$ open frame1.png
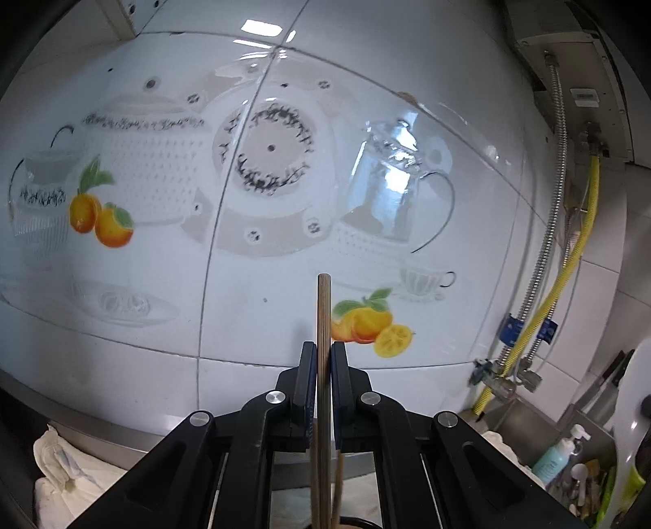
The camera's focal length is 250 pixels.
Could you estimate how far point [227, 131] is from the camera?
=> 135 millimeters
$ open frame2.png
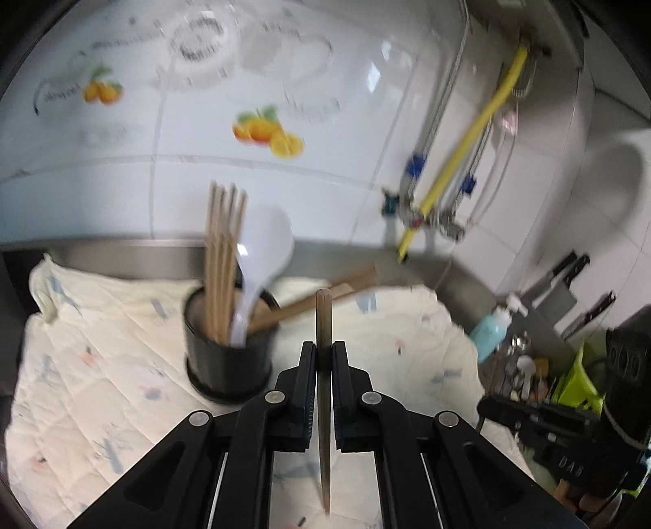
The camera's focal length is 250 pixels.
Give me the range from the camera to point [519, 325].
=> 580 millimeters
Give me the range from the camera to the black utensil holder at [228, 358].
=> 212 millimeters
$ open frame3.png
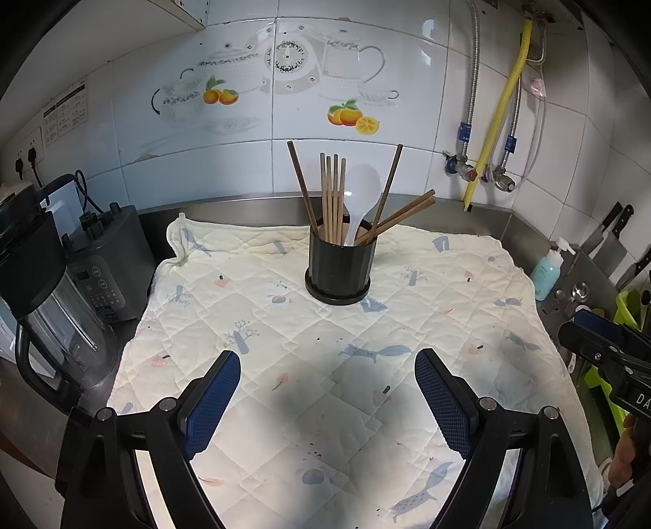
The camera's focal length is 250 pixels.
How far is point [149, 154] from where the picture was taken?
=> 353 millimeters
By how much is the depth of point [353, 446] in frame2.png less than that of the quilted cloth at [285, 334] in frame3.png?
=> 287 millimeters
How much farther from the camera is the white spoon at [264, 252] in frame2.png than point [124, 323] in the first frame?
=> 133 millimeters
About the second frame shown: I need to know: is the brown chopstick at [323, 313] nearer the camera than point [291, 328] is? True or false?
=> True
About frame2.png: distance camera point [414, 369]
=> 392 millimeters
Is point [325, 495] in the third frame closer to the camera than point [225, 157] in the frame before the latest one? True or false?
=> True
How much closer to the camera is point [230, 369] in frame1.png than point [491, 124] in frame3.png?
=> 188 millimeters
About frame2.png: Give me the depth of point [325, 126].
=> 303 millimeters
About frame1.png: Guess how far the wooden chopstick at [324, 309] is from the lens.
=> 138 millimeters
